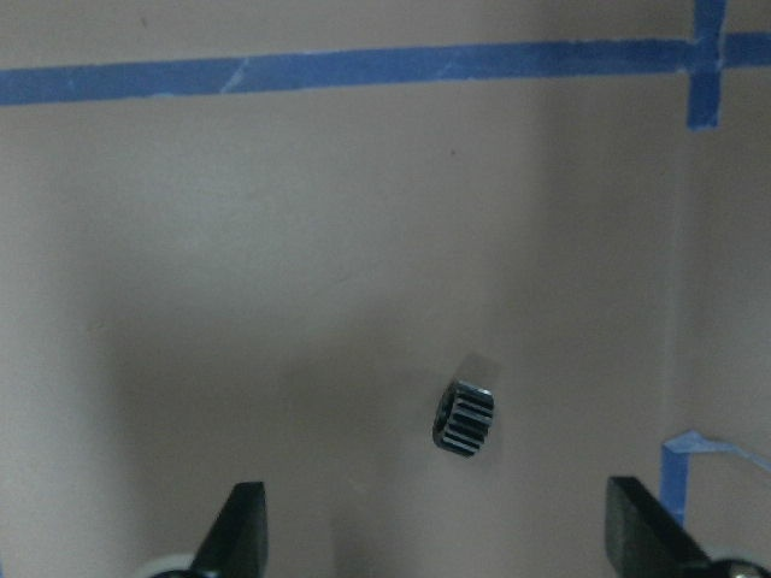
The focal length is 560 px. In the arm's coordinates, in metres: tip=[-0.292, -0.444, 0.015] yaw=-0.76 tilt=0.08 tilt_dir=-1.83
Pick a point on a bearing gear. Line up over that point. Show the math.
Bearing gear: at (465, 417)
Spot straight below the gripper: (422, 442)
Offset right in the picture ≈ 0.014 m
Offset up in the picture ≈ 0.013 m
Picture right, in the arm's axes = (cos(yaw), sin(yaw)) = (cos(-0.76), sin(-0.76)) = (0.725, -0.689)
Picture up, in the arm's axes = (-sin(yaw), cos(yaw)) = (0.689, 0.725)
Move = offset right × picture right + offset up × picture up = 0.014 × (0.725, -0.689) + 0.013 × (0.689, 0.725) = (0.019, 0.000) m
Goal = tip + move = (-0.292, -0.444) + (0.019, 0.000) = (-0.273, -0.444) m
Distance to move = √(0.019² + 0.000²) = 0.019 m
Lined up before moving (within 0.02 m)? 0.019 < 0.02, so yes
